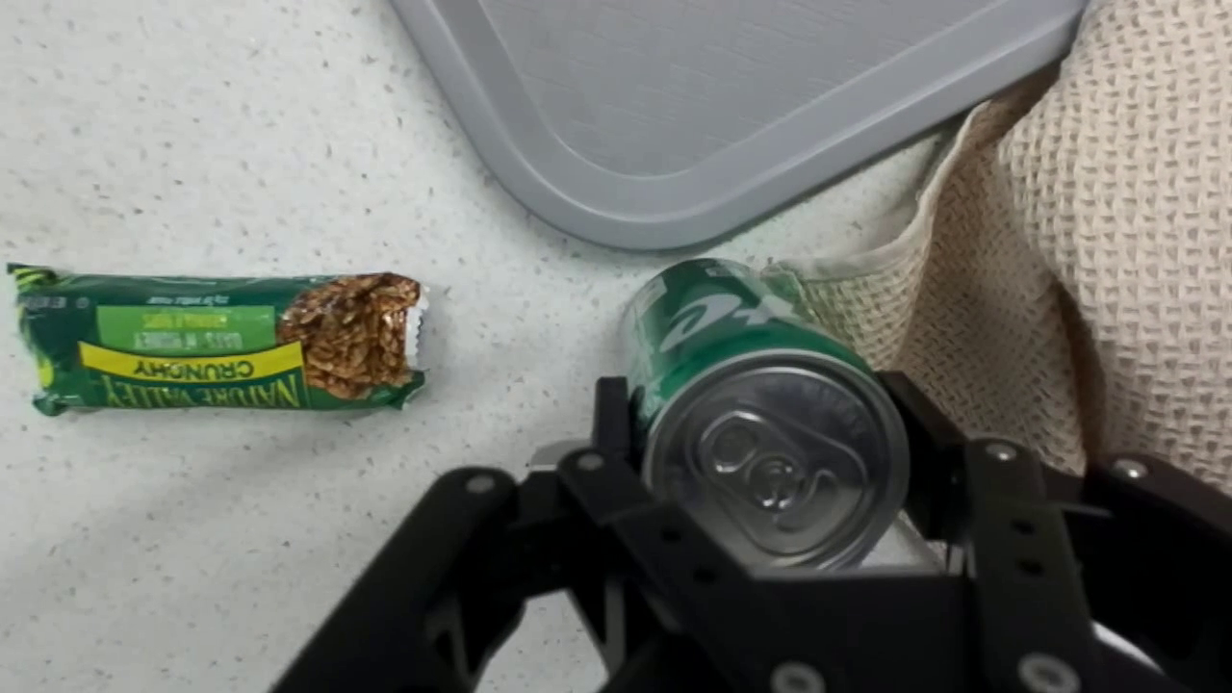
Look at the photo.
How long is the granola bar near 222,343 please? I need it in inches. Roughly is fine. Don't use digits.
five inches
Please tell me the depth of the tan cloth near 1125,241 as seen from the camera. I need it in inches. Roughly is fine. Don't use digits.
six inches
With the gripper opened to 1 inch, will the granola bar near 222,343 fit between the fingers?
nope
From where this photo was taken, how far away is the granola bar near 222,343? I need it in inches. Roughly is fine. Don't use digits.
eight inches
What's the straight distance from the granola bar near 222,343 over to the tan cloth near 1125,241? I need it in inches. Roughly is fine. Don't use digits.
ten inches
